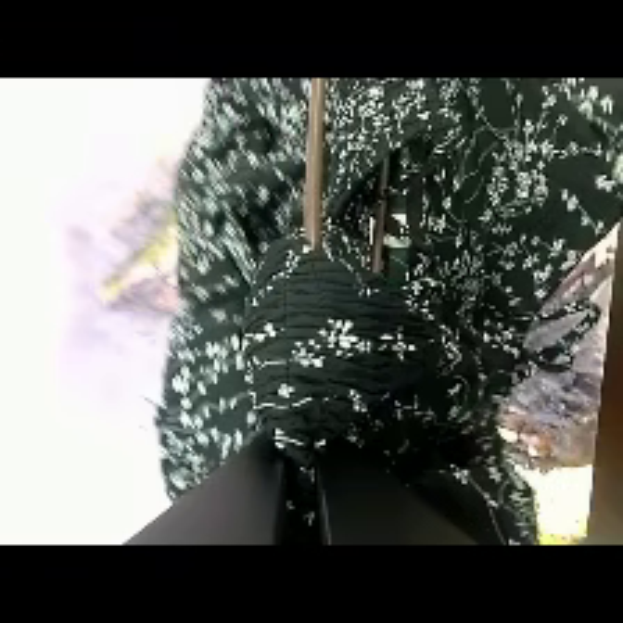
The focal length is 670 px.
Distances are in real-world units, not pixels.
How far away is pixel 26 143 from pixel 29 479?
0.615 metres

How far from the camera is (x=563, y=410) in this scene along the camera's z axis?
461 mm

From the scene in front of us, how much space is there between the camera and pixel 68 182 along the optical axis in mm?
646

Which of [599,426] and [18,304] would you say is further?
[18,304]

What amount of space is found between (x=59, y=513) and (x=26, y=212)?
0.290 m

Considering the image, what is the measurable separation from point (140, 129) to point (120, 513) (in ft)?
1.161

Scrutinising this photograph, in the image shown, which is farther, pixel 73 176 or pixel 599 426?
pixel 73 176

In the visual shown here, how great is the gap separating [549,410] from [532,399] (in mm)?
13

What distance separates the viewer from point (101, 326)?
0.590m

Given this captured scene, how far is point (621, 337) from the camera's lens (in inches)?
18.16

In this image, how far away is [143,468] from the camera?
1.775 feet

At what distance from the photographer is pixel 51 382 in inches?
23.12

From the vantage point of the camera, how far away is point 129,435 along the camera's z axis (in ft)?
1.811

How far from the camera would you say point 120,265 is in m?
0.603

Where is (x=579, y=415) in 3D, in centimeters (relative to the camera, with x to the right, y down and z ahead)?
(19.8, 6.3, 45.7)

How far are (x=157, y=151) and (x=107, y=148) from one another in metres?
0.055

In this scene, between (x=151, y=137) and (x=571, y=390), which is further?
(x=151, y=137)

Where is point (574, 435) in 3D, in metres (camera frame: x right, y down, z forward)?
(0.193, 0.076, 0.455)

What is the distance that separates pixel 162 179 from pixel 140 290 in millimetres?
108

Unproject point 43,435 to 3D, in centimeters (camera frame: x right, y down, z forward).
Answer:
(-5.3, 2.4, 14.4)

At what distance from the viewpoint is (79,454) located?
55.9cm
